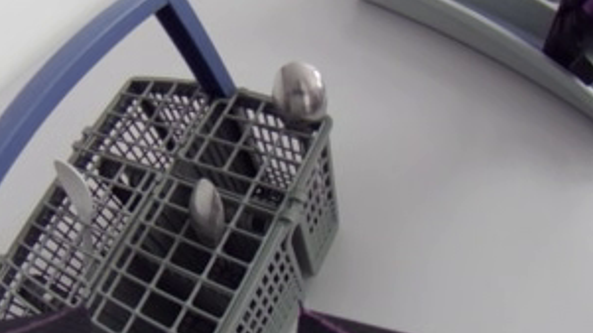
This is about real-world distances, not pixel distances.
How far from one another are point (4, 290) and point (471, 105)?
394 mm

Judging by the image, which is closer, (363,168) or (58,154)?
(363,168)

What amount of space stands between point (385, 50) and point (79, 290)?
361 mm

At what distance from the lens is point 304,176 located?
0.728 ft

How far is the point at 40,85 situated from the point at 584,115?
1.413ft

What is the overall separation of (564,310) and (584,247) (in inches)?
2.17

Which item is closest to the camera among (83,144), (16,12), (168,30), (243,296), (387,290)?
(243,296)

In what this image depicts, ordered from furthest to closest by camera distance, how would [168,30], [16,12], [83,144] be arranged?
[16,12] → [83,144] → [168,30]

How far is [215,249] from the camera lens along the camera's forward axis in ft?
0.674

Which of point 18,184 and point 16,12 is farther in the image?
point 16,12

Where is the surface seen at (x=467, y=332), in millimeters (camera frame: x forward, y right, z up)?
(277, 122, -109)

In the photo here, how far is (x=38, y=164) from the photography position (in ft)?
1.398

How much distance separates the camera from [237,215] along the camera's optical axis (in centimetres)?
21.4

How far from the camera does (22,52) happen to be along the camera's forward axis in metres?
0.534

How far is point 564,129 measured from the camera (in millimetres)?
357

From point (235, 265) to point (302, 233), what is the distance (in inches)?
2.43

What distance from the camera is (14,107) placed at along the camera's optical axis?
0.141m

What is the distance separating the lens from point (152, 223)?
0.712 feet

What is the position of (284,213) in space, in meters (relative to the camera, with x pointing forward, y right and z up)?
(0.209, -0.005, -0.022)

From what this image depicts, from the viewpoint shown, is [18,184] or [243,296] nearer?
[243,296]

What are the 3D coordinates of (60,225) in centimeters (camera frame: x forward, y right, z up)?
(24.8, -14.6, -3.6)

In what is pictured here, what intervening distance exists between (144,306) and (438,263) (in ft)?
0.681

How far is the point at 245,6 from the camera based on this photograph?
1.699 ft
